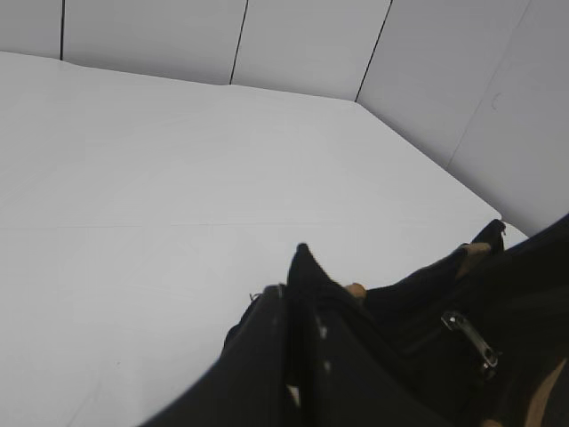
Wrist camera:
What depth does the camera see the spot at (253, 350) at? 3in.
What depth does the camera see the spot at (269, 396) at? 3in.
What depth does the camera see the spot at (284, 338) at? 4in.
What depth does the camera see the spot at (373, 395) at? 3in.
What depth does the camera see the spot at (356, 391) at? 3in.
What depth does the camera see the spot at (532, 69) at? 28in.
